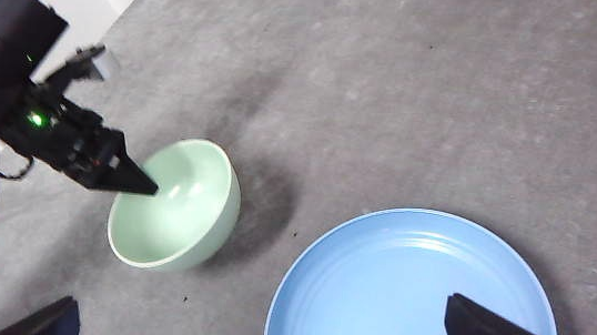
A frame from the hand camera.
Relative to the gripper, the green bowl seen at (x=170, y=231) is on the left.
The green bowl is at a depth of 512 millimeters.
